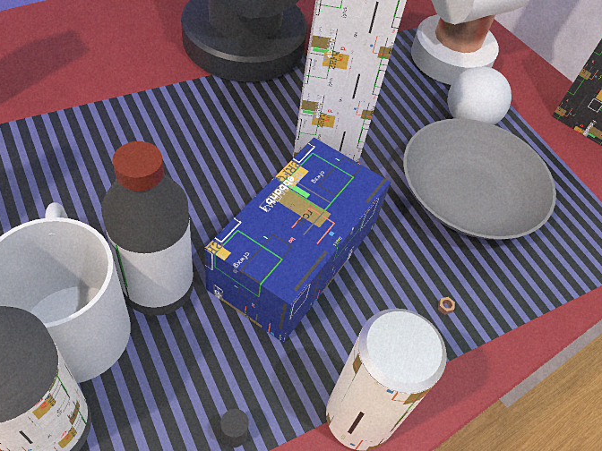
1. Tell me the distance between the camera and the ball seen at 479,95.
0.598 m.
2. Compute the norm of the vector from the nut seen at 448,302 to the ball seen at 479,95.
0.227 m.
3. how far apart the cap seen at 234,428 and the bottle seen at 1,372
0.166 m.
4. At what distance from the camera does the nut seen at 448,302 appear?
0.513 m.
5. Of the bottle seen at 1,372 and the cap seen at 234,428, which one is farther from the camera?
The cap.
6. camera to the surface at 133,201 longer than camera to the surface at 269,325?
No.
7. Can you tell how far the surface at 37,233 is from the camera?
0.410 m.
